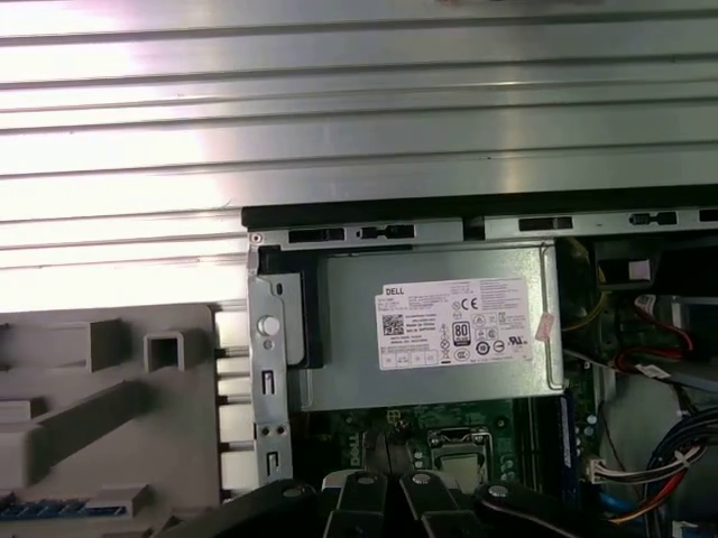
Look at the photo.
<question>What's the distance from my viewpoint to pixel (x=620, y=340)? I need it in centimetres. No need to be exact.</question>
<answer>About 36 cm.</answer>
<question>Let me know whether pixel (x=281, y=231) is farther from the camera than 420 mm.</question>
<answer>No.</answer>
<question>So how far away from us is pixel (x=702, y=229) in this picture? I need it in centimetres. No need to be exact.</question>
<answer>About 22 cm.</answer>
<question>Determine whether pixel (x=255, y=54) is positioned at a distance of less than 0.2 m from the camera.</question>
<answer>No.</answer>
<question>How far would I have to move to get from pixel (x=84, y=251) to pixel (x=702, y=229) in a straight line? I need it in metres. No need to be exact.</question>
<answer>About 0.43 m.</answer>
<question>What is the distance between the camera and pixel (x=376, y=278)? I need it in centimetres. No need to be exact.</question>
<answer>About 22 cm.</answer>
